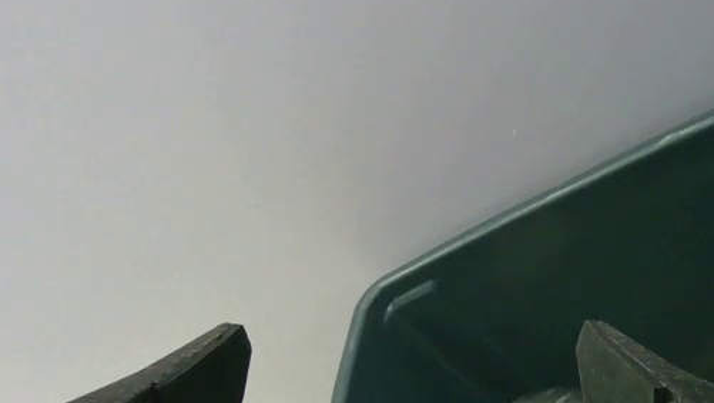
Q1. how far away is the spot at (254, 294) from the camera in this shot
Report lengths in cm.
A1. ~41.2 centimeters

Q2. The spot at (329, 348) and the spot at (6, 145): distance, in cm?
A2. ~22.7 centimeters

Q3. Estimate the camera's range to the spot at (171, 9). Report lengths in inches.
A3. ~12.0 inches

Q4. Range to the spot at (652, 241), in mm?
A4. ~312 millimeters

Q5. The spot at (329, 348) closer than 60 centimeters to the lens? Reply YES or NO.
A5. YES

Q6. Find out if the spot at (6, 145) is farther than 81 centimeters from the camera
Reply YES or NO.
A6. NO

